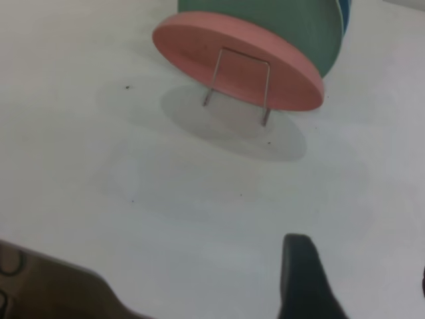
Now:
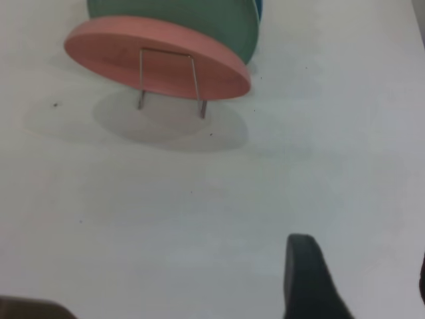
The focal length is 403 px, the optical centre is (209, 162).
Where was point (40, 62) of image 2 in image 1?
[120, 46]
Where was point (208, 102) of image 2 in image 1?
[272, 111]
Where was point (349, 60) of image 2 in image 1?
[422, 97]
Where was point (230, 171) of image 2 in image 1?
[283, 182]
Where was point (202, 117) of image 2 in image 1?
[263, 125]
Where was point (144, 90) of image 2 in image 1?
[213, 89]
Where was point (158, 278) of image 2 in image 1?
[195, 270]
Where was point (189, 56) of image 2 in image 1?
[267, 62]
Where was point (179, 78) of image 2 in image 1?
[250, 82]
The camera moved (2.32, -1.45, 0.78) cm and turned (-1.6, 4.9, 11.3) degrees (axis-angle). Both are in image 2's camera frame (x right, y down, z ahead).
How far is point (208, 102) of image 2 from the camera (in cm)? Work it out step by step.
Match in image 1: (272, 111)
Lens distortion: small
Corrected for the turn = (272, 111) rotated by (1.6, -4.9, -11.3) degrees = (225, 92)
Shift in x = 225 − 208 = 17 px
Pixels from centre = 225 − 209 = 16 px
Depth = (focal length × move right − pixels from centre × move ahead) / shift = (403 × 2.32 − 16 × 0.78) / 17 = (934.96 − 12.48) / 17 = 922.48 / 17 = 54.3 cm
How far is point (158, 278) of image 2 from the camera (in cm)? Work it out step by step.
Match in image 1: (195, 270)
Lens distortion: small
Corrected for the turn = (195, 270) rotated by (1.6, -4.9, -11.3) degrees = (181, 263)
Shift in x = 181 − 158 = 23 px
Pixels from centre = 181 − 209 = -28 px
Depth = (focal length × move right − pixels from centre × move ahead) / shift = (403 × 2.32 − (-28) × 0.78) / 23 = (934.96 − (-21.84)) / 23 = 956.8 / 23 = 41.6 cm
